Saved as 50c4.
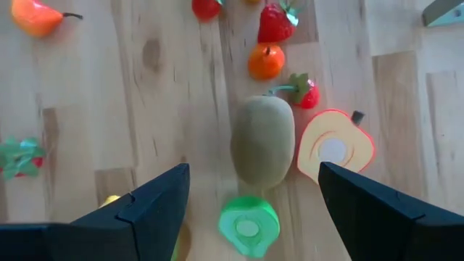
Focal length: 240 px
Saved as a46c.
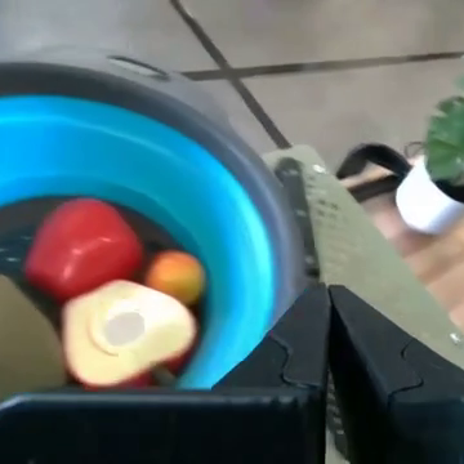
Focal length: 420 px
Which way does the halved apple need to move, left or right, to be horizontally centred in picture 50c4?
Left.
